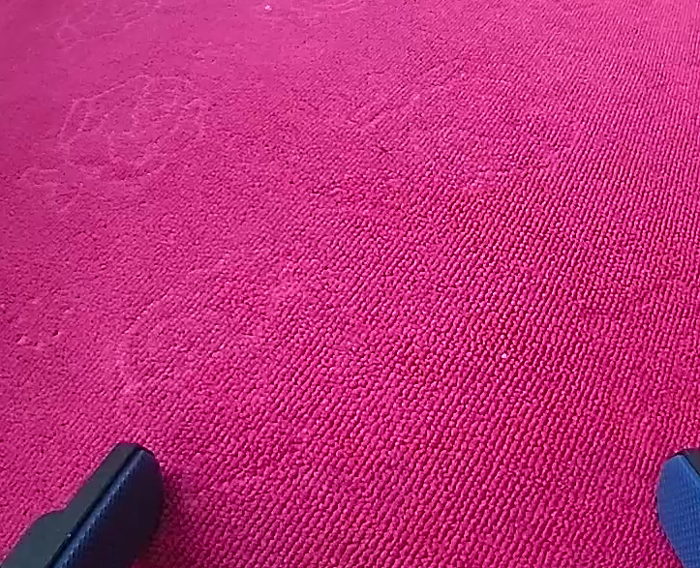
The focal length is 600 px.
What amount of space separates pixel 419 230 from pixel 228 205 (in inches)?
2.17

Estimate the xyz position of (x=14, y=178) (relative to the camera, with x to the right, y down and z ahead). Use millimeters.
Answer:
(-120, -37, 186)

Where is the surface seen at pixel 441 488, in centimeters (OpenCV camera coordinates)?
(1.8, 4.1, 11.5)

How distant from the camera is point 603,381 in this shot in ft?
0.408

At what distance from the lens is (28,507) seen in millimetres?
117

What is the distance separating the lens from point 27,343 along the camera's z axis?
14.5 centimetres

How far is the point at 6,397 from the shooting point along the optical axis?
0.135 meters

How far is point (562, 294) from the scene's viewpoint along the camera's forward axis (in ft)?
0.456

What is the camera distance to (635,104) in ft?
0.597

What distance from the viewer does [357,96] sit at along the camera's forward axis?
0.631 feet

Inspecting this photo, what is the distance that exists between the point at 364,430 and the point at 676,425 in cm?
7.0

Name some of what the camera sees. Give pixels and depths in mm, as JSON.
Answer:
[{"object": "pink cloth", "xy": [418, 243], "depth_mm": 152}]

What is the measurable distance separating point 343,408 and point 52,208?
0.385ft

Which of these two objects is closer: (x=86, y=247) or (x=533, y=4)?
(x=86, y=247)

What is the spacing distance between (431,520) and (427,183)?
0.304ft

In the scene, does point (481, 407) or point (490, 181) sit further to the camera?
point (490, 181)

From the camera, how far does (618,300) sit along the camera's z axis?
5.38 inches

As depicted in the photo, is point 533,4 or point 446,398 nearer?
point 446,398
